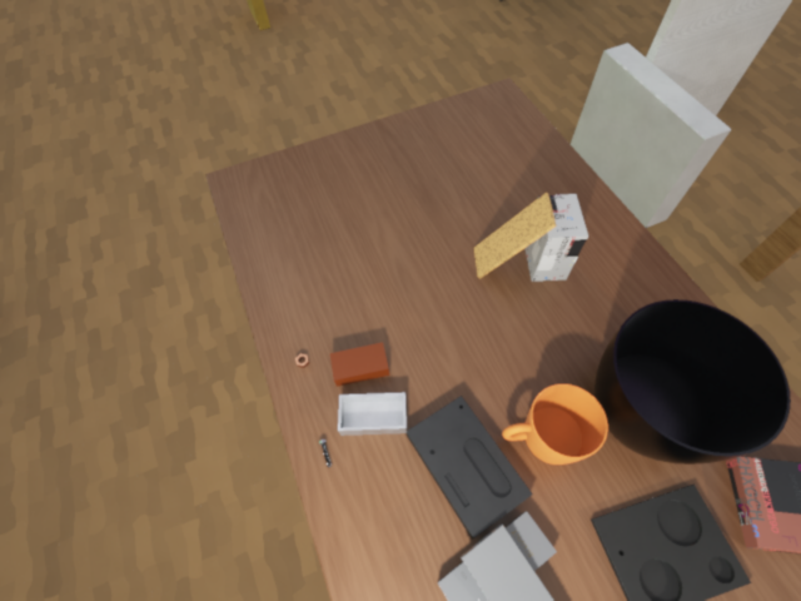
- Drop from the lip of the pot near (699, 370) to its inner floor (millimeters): 114 millimetres
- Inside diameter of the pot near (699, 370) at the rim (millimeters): 168 millimetres
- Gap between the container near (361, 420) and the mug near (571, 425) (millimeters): 114 millimetres
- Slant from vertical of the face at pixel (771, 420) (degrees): 1°
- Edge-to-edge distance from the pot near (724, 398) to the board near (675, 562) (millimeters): 25 millimetres
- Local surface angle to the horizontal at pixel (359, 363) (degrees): 0°
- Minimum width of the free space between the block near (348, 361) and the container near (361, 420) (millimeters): 21 millimetres
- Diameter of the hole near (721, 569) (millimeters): 25 millimetres
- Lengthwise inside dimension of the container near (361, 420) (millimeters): 77 millimetres
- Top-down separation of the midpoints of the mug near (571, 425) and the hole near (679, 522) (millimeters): 155 millimetres
